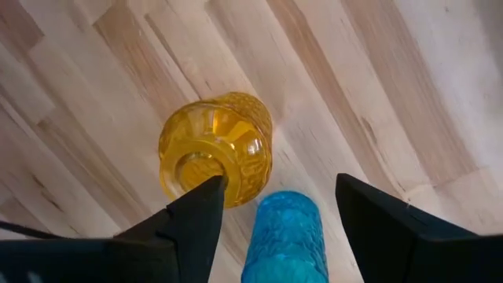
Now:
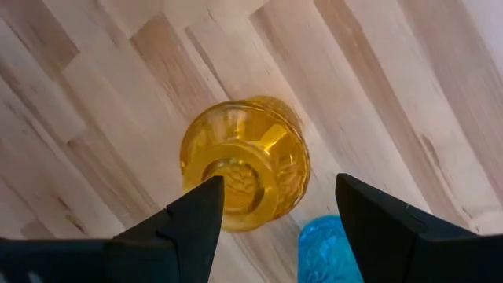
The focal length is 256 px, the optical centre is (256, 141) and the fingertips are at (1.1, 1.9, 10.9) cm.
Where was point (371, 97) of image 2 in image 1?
[316, 83]
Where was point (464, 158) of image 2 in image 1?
[397, 138]
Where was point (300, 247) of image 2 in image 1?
[257, 219]
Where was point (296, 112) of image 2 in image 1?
[251, 97]
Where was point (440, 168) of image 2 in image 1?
[377, 146]
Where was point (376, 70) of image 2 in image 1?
[320, 58]
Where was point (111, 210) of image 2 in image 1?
[83, 186]
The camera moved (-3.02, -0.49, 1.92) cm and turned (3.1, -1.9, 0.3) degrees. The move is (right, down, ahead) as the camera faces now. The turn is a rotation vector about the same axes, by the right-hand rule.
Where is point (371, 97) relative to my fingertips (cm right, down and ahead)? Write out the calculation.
Match in image 1: (316, 83)
Lens distortion: small
Corrected for the turn = (316, 83) rotated by (-3.1, 1.9, -0.3) degrees = (324, 97)
Parallax in x = 324 − 371 = -47 px
Pixels from centre = 324 − 256 = 68 px
Depth = (focal length × move right − pixels from centre × move ahead) / parallax = (256 × (-3.02) − 68 × 1.92) / (-47) = (-773.12 − 130.56) / (-47) = -903.68 / (-47) = 19.2 cm
Right of the camera = (x − centre x) × depth / focal length = (371 − 256) × 19.2 / 256 = 8.6 cm
Down from the camera = (y − centre y) × depth / focal length = (97 − 141) × 19.2 / 256 = -3.3 cm
Offset = (right, down, depth) − fingertips = (8.6, -3.3, 19.2) − (1.1, 1.9, 10.9) = (7.5, -5.2, 8.3) cm
Between the fingers? no
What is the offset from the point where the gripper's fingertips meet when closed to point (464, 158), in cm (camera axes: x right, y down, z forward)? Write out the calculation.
Match in image 1: (397, 138)
Lens distortion: small
Corrected for the turn = (397, 138) rotated by (-3.1, 1.9, -0.3) degrees = (408, 151)
Parallax in x = 408 − 464 = -56 px
Pixels from centre = 408 − 256 = 152 px
Depth = (focal length × move right − pixels from centre × move ahead) / parallax = (256 × (-3.02) − 152 × 1.92) / (-56) = (-773.12 − 291.84) / (-56) = -1064.96 / (-56) = 19.0 cm
Right of the camera ≈ 15.6 cm
Down from the camera ≈ 1.3 cm
Offset = (right, down, depth) − fingertips = (15.6, 1.3, 19.0) − (1.1, 1.9, 10.9) = (14.5, -0.6, 8.1) cm
Between the fingers? no
